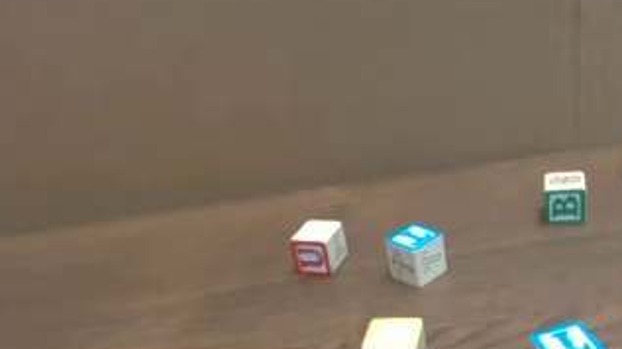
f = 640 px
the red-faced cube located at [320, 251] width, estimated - 40mm
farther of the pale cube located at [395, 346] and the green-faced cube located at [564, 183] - the green-faced cube
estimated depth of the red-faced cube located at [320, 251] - 460mm
